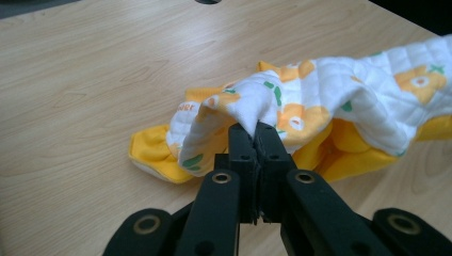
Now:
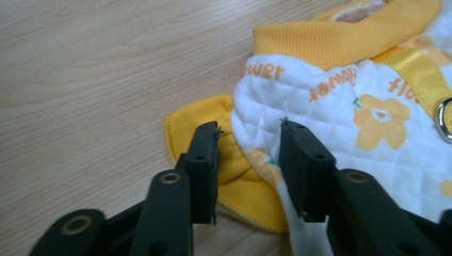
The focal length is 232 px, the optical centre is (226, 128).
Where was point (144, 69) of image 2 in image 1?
[116, 144]
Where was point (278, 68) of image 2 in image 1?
moved
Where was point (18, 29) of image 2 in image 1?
[25, 117]
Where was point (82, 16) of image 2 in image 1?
[72, 107]
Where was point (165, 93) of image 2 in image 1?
[130, 159]
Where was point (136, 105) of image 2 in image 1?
[111, 168]
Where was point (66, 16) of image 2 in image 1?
[60, 107]
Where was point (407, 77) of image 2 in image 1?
hidden
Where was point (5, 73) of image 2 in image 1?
[16, 150]
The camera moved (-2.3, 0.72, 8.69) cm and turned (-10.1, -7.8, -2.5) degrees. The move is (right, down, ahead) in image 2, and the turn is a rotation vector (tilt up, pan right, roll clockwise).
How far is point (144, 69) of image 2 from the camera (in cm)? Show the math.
Match in image 1: (116, 144)
Lens distortion: small
Without the rotation = (116, 144) rotated by (10.1, 7.8, 2.5) degrees = (152, 99)
Shift in y = 99 - 69 = 30 px
Pixels from centre = 99 - 128 = -29 px
Depth = (focal length · move down - pixels from centre · move ahead) / shift = (232 · 0.72 - (-29) · 8.69) / 30 = (167.04 - (-252.01)) / 30 = 419.05 / 30 = 14.0 cm
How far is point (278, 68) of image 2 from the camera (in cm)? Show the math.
Match in image 1: it moved, so can't triangulate
Depth ≈ 9.3 cm
